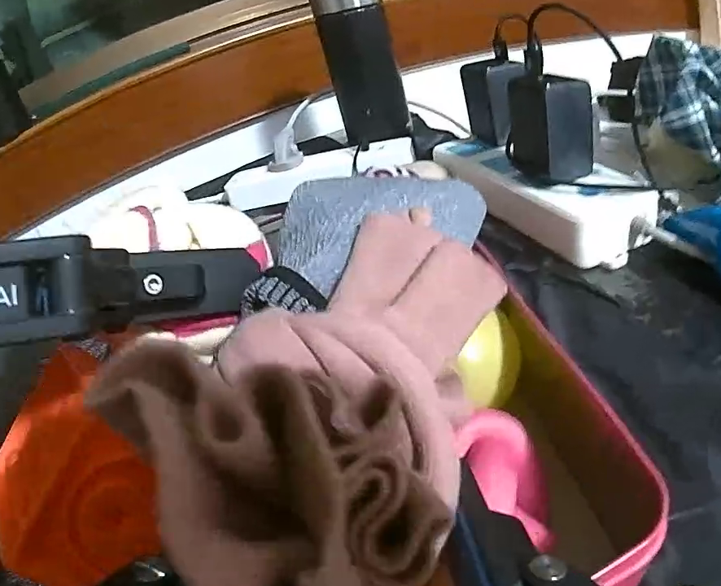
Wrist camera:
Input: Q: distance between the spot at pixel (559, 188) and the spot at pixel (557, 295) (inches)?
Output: 3.0 inches
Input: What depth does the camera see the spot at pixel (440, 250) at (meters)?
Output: 0.137 meters
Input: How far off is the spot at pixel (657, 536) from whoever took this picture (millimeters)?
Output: 90 millimeters
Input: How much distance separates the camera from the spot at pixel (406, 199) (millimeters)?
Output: 178 millimeters
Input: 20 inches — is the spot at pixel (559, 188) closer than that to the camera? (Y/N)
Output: Y
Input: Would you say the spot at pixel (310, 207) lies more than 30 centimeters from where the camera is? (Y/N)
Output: N
